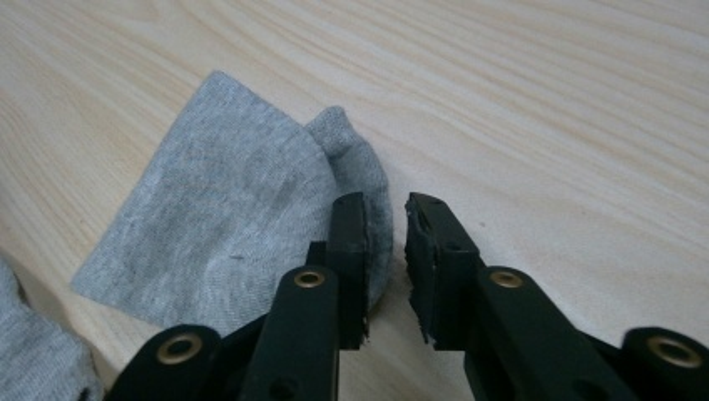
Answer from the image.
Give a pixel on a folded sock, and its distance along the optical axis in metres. (243, 226), 0.11 metres
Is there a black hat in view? Nope.
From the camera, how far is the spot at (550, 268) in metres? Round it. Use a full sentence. The distance between the lens and the spot at (550, 268) is 0.11 metres.
